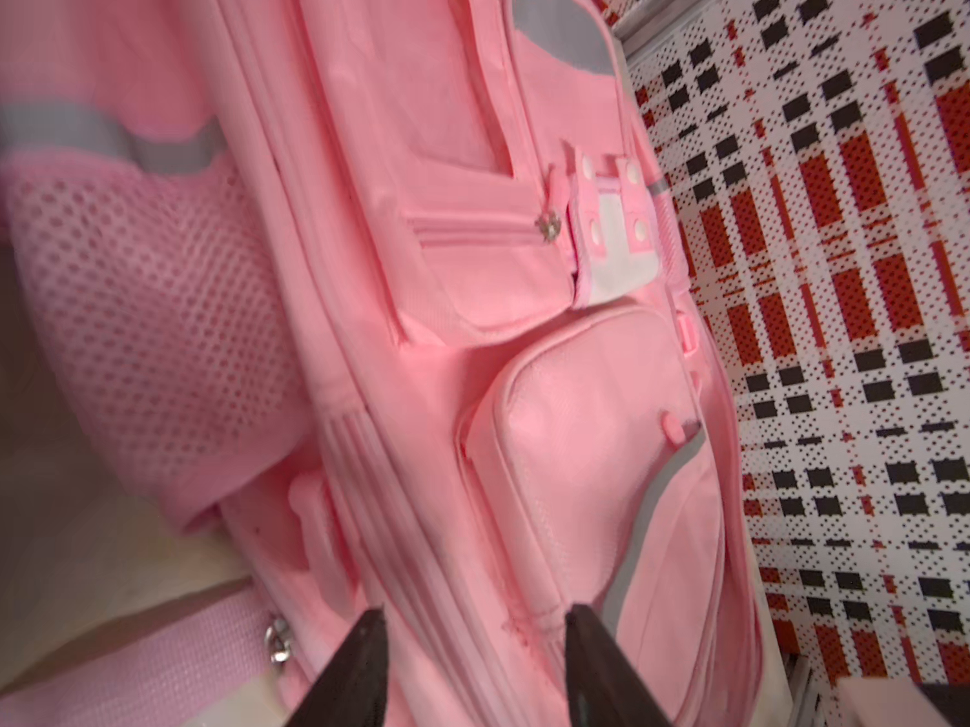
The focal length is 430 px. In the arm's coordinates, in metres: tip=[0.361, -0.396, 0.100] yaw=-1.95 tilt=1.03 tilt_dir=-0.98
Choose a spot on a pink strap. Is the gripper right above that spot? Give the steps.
Pink strap: pixel (74, 724)
Where the gripper would land: (414, 616)
Gap right in the image ≈ -0.058 m
Gap up in the image ≈ -0.025 m
Image right, in the arm's axes = (cos(yaw), sin(yaw)) = (cos(-1.95), sin(-1.95)) = (-0.370, -0.929)
Image up, in the arm's axes = (-sin(yaw), cos(yaw)) = (0.929, -0.370)
Move = gap right × image right + gap up × image up = -0.058 × (-0.370, -0.929) + (-0.025) × (0.929, -0.370) = (-0.002, 0.063) m
Goal = tip + move = (0.361, -0.396) + (-0.002, 0.063) = (0.359, -0.333) m
Length of the move = √((-0.002)² + 0.063²) = 0.063 m
Lined up (within 0.02 m)? 0.063 ≥ 0.02, so no
